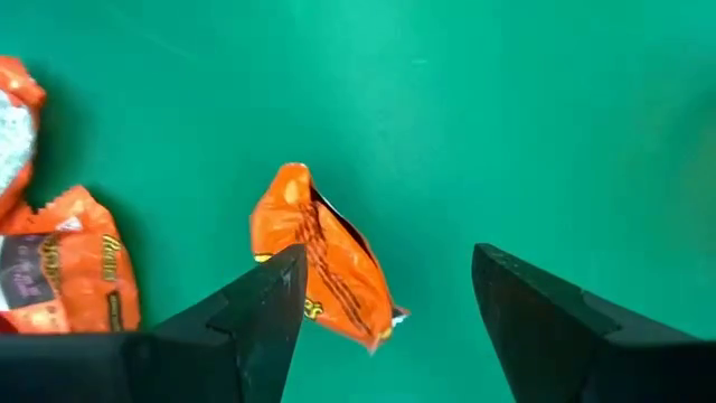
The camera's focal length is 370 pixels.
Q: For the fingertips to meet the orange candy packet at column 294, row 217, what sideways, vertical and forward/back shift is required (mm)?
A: left by 33mm, up by 4mm, forward by 23mm
